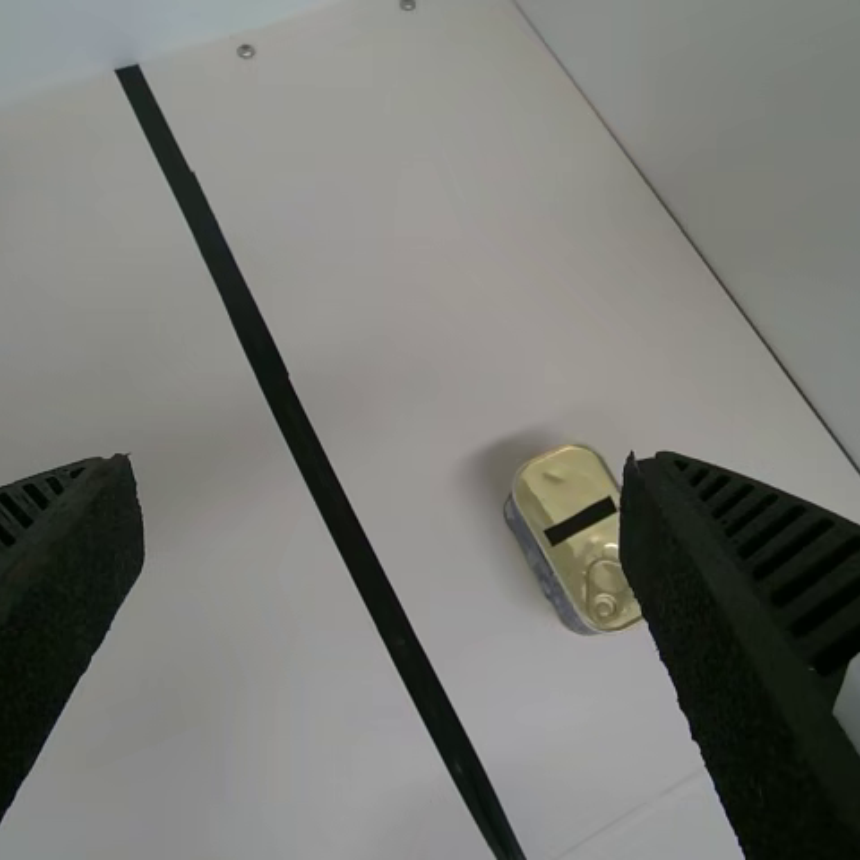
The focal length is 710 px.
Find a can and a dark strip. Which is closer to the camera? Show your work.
Can: pixel (563, 515), depth ≈ 38.2 cm
Dark strip: pixel (332, 502), depth ≈ 42.2 cm
Depths: 38.2 < 42.2
Answer: can
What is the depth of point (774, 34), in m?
0.380
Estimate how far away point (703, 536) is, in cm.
9.0
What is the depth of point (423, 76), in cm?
54.8
